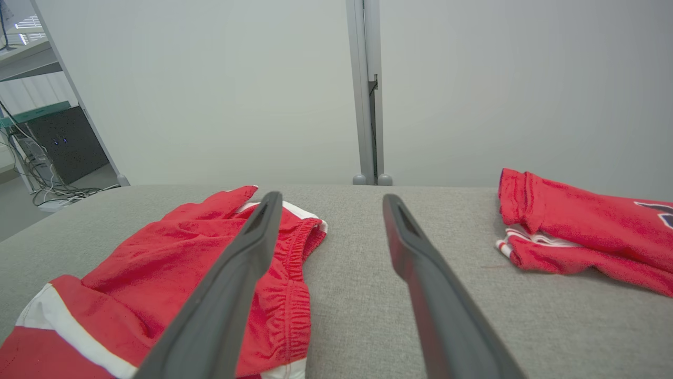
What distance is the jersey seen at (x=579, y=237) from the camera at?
approx. 23.0 cm
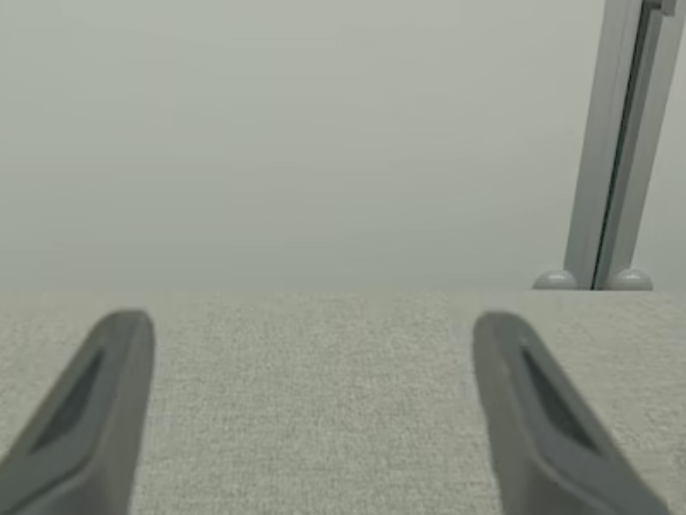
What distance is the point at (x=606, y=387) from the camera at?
approx. 36.3 cm
